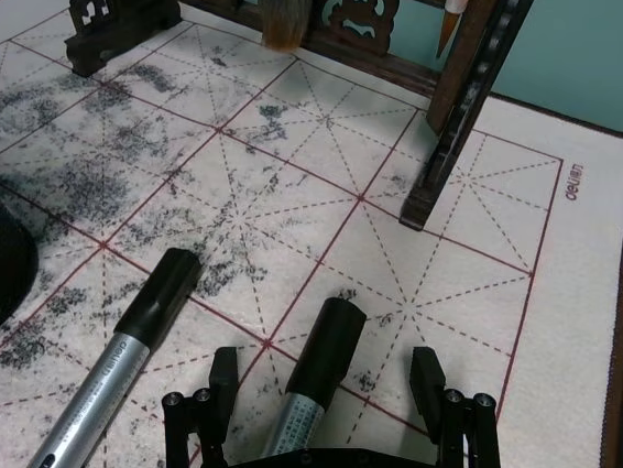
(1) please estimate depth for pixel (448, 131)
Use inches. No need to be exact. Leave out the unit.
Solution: 8
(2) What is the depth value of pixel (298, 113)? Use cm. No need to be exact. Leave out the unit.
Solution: 29
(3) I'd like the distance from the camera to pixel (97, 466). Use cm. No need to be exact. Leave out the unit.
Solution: 16
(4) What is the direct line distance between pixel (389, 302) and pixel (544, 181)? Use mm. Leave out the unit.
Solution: 135
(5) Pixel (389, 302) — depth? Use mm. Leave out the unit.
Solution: 211
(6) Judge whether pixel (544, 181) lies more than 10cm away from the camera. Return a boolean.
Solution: True
